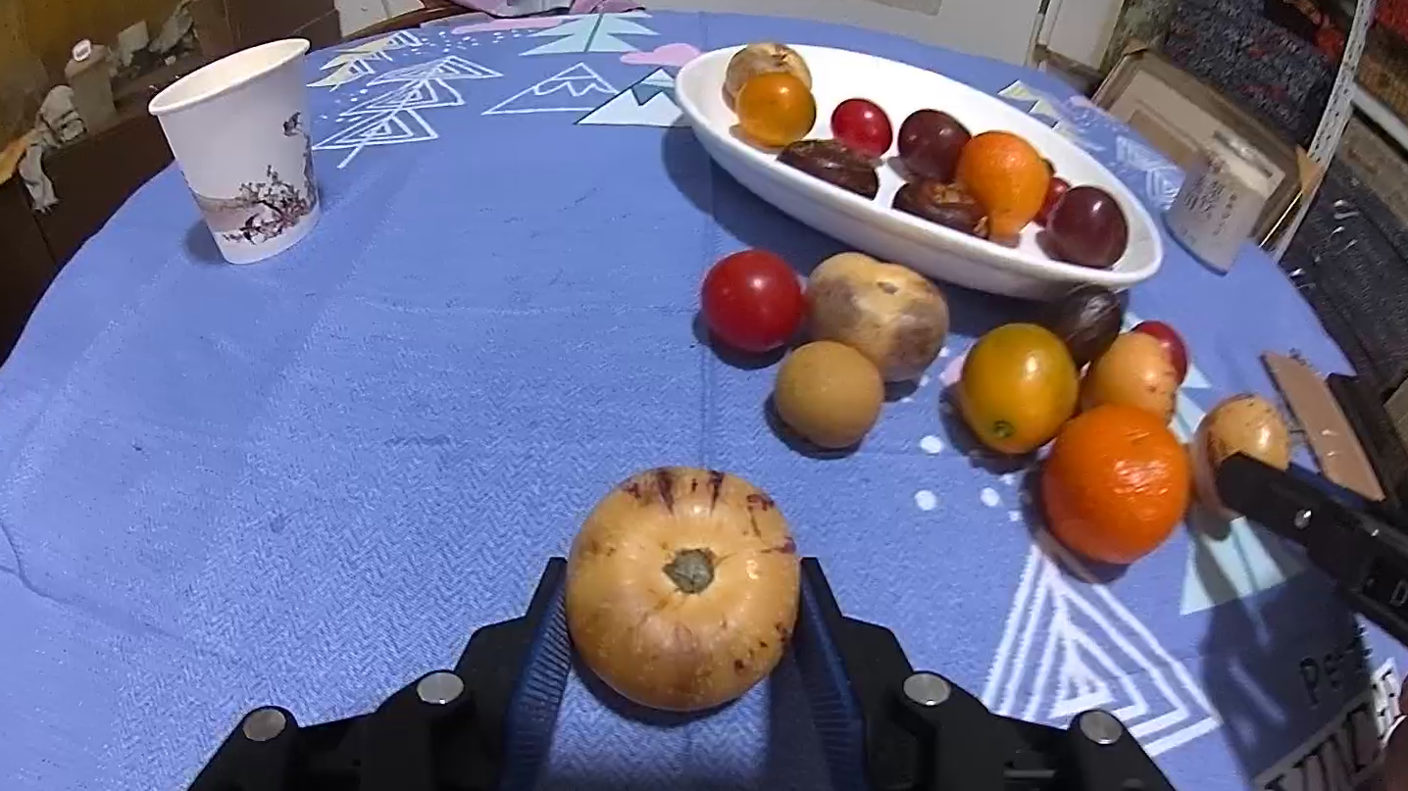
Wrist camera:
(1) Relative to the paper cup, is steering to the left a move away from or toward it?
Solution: toward
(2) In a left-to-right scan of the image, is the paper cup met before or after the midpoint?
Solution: before
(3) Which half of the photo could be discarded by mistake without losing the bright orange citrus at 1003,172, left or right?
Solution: left
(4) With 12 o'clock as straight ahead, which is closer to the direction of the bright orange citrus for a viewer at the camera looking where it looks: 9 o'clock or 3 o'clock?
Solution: 3 o'clock
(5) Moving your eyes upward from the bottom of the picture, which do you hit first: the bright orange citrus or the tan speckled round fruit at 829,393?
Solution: the tan speckled round fruit
